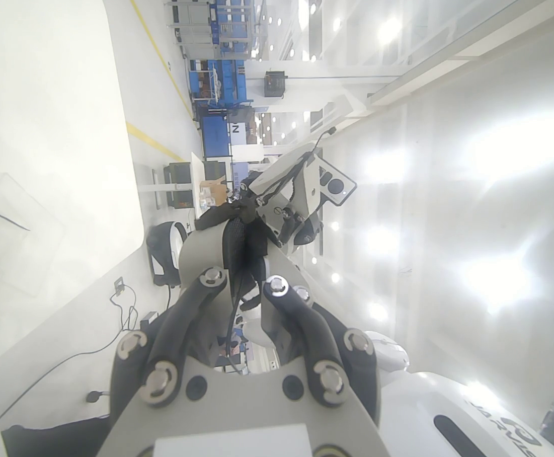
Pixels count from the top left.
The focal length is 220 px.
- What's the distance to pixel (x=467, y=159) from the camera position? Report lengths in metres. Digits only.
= 3.783
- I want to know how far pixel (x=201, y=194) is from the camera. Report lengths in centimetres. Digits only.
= 212.1
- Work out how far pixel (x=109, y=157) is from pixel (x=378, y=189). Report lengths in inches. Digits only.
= 206.8
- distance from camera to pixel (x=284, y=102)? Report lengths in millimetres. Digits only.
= 5600
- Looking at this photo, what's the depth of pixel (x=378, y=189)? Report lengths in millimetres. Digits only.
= 5046
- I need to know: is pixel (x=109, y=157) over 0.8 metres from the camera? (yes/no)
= No
